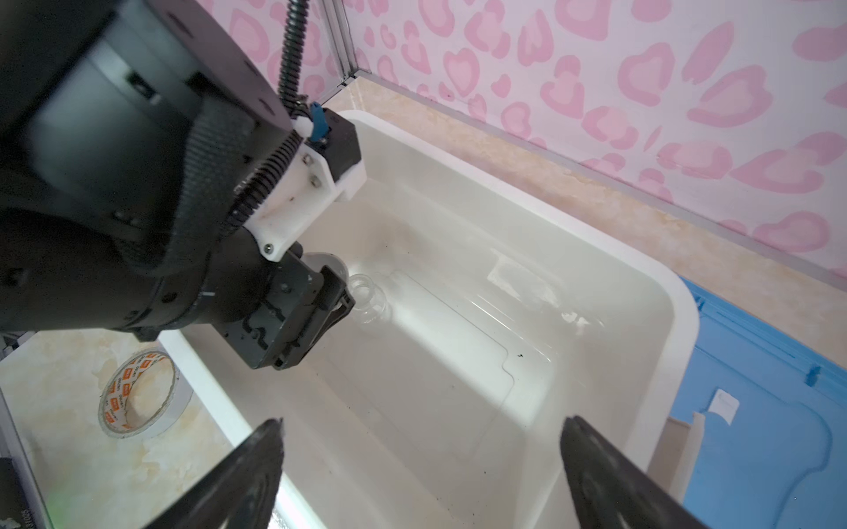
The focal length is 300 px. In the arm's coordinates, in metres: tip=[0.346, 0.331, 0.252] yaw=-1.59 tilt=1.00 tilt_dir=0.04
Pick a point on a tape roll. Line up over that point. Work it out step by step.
Tape roll: at (119, 388)
Where the gripper would land: (441, 445)
Gap right in the image ≈ -0.375 m
Gap up in the image ≈ 0.058 m
Image right, in the arm's axes = (cos(yaw), sin(yaw)) = (cos(-1.59), sin(-1.59)) = (-0.019, -1.000)
Image up, in the arm's axes = (-sin(yaw), cos(yaw)) = (1.000, -0.019)
Move = gap right × image right + gap up × image up = -0.375 × (-0.019, -1.000) + 0.058 × (1.000, -0.019) = (0.065, 0.374) m
New position = tip + move = (0.346, 0.331) + (0.065, 0.374) = (0.411, 0.705) m
Distance to move = √(0.065² + 0.374²) = 0.380 m
Already lined up (within 0.02 m)? 0.380 ≥ 0.02, so no
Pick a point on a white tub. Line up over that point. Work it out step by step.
White tub: at (445, 401)
Where the gripper would land: (441, 445)
Gap right in the image ≈ 0.005 m
Gap up in the image ≈ 0.039 m
Image right, in the arm's axes = (cos(yaw), sin(yaw)) = (cos(-1.59), sin(-1.59)) = (-0.019, -1.000)
Image up, in the arm's axes = (-sin(yaw), cos(yaw)) = (1.000, -0.019)
Move = gap right × image right + gap up × image up = 0.005 × (-0.019, -1.000) + 0.039 × (1.000, -0.019) = (0.039, -0.006) m
New position = tip + move = (0.346, 0.331) + (0.039, -0.006) = (0.385, 0.325) m
Distance to move = √(0.039² + (-0.006)²) = 0.039 m
Already lined up (within 0.02 m)? 0.039 ≥ 0.02, so no
